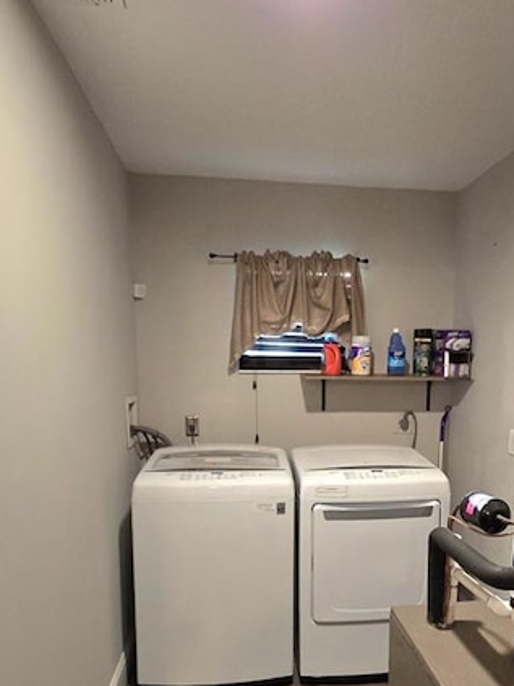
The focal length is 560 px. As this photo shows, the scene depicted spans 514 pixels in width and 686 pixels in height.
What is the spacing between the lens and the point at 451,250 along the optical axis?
3.28 metres

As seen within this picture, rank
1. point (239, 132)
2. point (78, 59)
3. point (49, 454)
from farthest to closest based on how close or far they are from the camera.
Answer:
1. point (239, 132)
2. point (78, 59)
3. point (49, 454)

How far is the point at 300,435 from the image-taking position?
3.20 meters

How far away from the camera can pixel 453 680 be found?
0.98 m

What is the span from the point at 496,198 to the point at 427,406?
118 centimetres

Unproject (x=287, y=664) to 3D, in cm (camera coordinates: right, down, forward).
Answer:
(13, 145, 228)

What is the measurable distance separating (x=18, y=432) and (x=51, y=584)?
474mm

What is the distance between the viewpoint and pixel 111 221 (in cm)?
274

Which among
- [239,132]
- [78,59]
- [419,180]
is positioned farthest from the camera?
[419,180]

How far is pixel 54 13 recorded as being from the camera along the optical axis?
186 centimetres

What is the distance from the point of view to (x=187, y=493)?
2319 mm

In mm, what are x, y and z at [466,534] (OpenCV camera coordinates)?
(1026, 939, 2483)

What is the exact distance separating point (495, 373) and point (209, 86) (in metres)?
1.71

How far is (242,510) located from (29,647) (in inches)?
41.7

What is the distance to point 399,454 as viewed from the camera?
2687 mm

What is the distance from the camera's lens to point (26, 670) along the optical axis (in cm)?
135

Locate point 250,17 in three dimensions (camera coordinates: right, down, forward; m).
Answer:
(0.01, -0.88, 1.78)

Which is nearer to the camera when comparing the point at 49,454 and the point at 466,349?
the point at 49,454

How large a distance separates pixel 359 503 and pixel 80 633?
1.19m

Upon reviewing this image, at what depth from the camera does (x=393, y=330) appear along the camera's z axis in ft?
10.7

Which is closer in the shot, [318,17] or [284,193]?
[318,17]

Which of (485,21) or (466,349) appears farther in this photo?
(466,349)

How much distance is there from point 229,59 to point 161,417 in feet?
5.95
